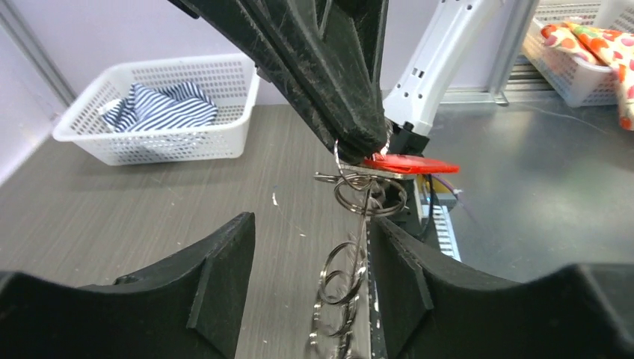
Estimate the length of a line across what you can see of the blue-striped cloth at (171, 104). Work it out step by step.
Physical span ≈ 20.3 cm
Opposite edges: (112, 109), (212, 102)
Apparent span = √((212 - 112)² + (109 - 102)²) = 100 px
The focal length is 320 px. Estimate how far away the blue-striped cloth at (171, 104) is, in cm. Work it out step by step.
Depth = focal length · physical span / apparent span = 320 · 20.3 / 100 = 65.0 cm
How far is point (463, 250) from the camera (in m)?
0.458
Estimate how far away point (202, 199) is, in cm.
56.1
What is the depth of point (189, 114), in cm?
67.7
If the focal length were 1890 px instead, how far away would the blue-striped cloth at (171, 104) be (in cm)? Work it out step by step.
Depth = focal length · physical span / apparent span = 1890 · 20.3 / 100 = 383.7 cm
